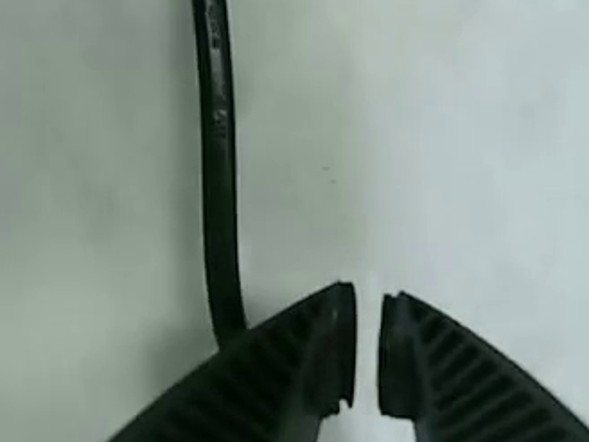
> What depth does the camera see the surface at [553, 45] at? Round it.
Around 13 cm.
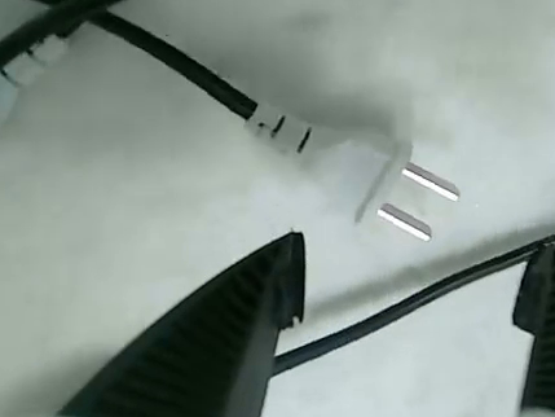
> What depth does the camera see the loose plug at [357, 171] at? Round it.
Around 16 cm.
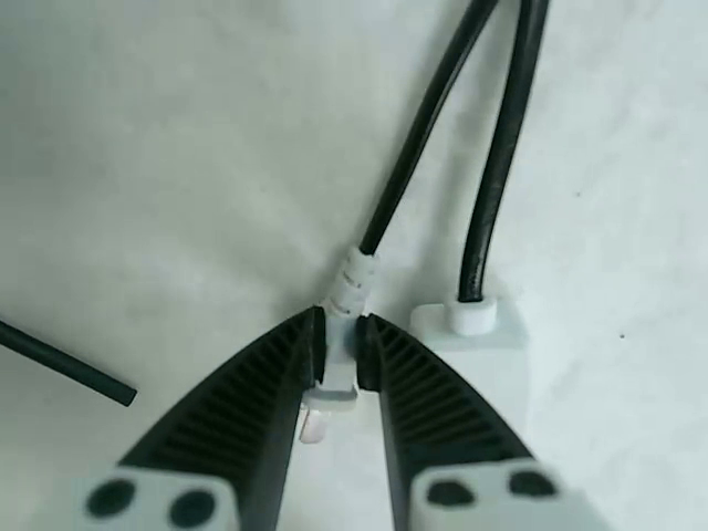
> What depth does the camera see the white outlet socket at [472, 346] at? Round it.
Around 12 cm.
